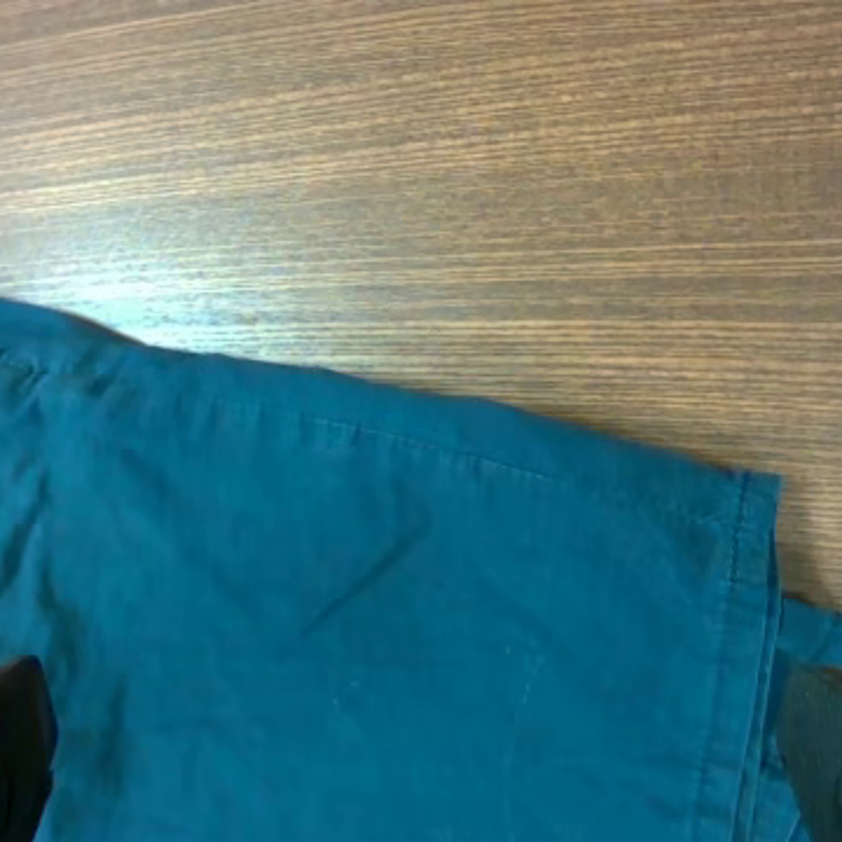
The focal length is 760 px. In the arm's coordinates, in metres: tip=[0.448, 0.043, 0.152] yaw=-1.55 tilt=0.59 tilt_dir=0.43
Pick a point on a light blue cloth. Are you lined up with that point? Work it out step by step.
Light blue cloth: at (389, 606)
Going straight down, the gripper lands at: (554, 579)
Gap right in the image ≈ -0.055 m
Gap up in the image ≈ -0.012 m
Image right, in the arm's axes = (cos(yaw), sin(yaw)) = (cos(-1.55), sin(-1.55)) = (0.021, -1.000)
Image up, in the arm's axes = (-sin(yaw), cos(yaw)) = (1.000, 0.021)
Move = gap right * image right + gap up * image up = -0.055 * (0.021, -1.000) + (-0.012) * (1.000, 0.021) = (-0.013, 0.055) m
New position = tip + move = (0.448, 0.043) + (-0.013, 0.055) = (0.435, 0.098) m
Length of the move = sqrt((-0.013)^2 + 0.055^2) = 0.057 m
Lined up (within 0.02 m)? 0.057 >= 0.02, so no
